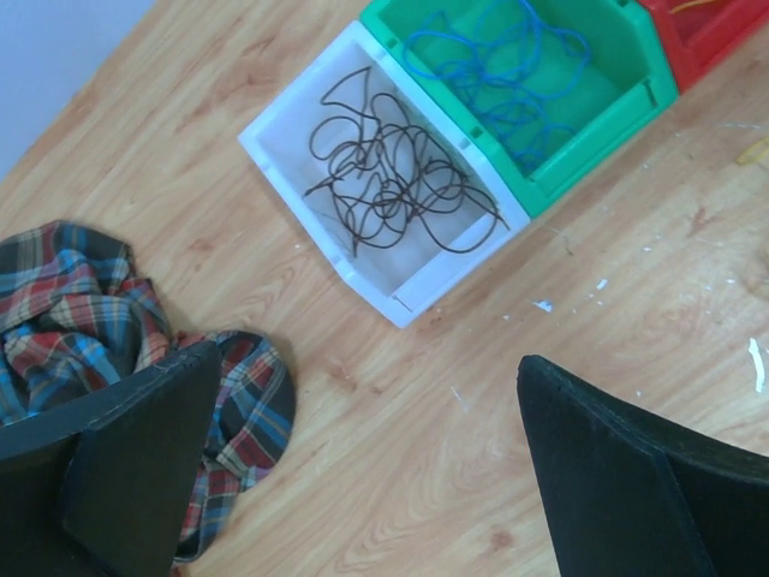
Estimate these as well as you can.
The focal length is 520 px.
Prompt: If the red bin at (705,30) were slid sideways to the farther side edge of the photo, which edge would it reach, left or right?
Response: left

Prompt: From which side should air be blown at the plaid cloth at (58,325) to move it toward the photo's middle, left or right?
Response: left

